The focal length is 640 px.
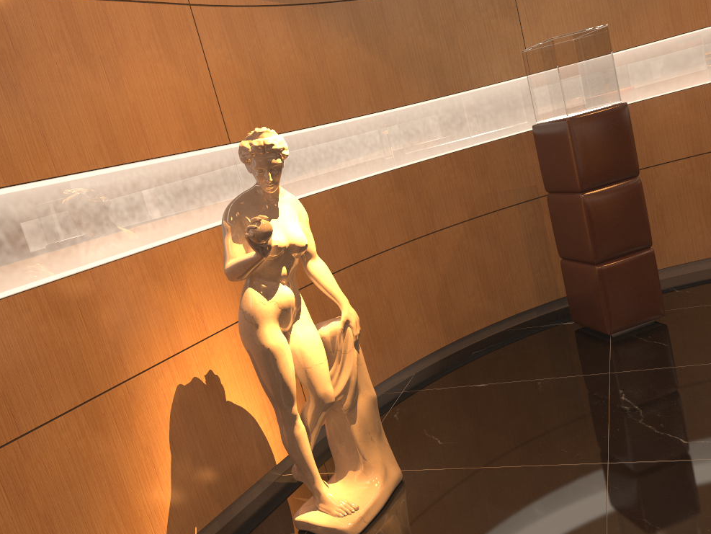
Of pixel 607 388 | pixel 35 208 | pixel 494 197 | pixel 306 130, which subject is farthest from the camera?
pixel 494 197

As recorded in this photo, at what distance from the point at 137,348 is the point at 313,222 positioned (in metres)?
1.46

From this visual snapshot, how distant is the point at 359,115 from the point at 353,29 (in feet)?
1.85

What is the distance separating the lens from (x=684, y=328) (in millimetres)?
4142

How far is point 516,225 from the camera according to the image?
4.92 meters

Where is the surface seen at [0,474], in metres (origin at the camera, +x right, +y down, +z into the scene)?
(-1.30, 0.76, 2.35)

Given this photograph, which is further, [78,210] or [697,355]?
[697,355]

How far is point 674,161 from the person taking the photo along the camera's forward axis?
16.3 ft

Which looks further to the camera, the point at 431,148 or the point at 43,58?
the point at 431,148

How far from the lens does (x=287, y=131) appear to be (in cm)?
387

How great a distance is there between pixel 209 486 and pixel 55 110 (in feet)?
6.13

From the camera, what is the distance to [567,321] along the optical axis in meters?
4.85

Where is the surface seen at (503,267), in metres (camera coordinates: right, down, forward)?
(1.14, 0.01, 4.92)

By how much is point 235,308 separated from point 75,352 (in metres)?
0.93

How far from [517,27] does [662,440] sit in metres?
3.16

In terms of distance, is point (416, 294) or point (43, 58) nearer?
point (43, 58)

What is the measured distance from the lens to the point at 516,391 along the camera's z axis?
3878 mm

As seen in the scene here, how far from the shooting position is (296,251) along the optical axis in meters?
2.81

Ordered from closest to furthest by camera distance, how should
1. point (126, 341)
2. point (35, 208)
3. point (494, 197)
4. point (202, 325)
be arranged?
point (35, 208)
point (126, 341)
point (202, 325)
point (494, 197)

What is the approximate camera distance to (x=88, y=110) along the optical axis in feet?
9.26

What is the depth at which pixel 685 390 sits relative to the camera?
11.0ft

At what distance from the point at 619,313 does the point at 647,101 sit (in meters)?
1.79

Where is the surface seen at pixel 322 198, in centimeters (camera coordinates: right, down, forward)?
(-21, -43, 404)
